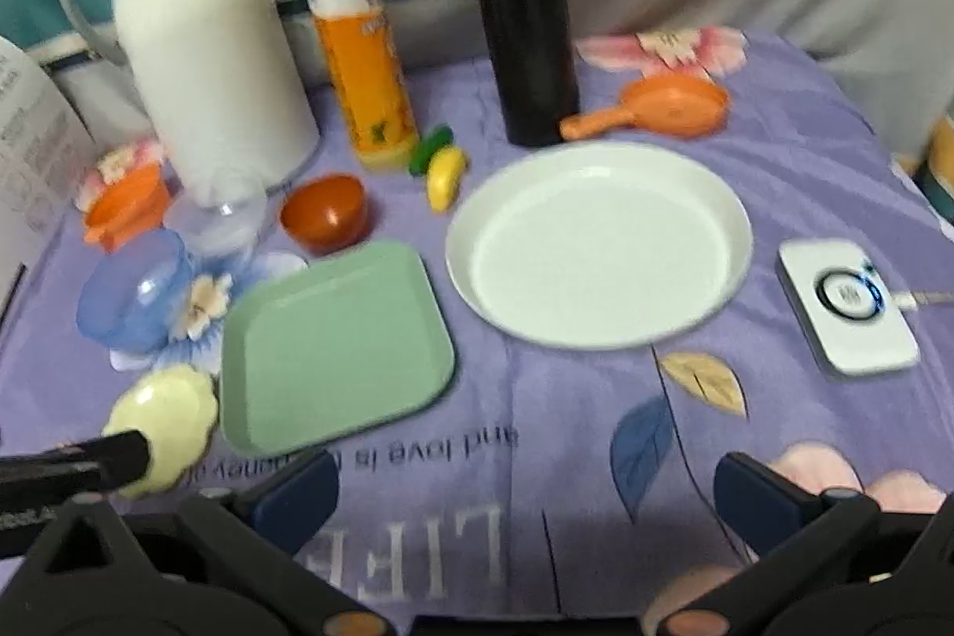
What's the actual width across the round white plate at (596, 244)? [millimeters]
189

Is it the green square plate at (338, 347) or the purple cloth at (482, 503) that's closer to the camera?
purple cloth

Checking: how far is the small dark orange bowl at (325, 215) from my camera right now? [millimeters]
409

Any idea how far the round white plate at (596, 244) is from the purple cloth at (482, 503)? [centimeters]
18.2

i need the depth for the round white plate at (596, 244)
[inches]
14.5

